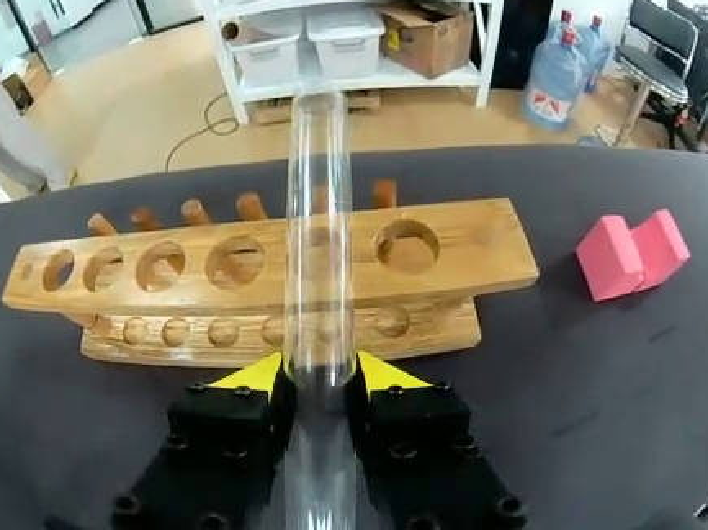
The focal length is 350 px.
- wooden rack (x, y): <156, 280>
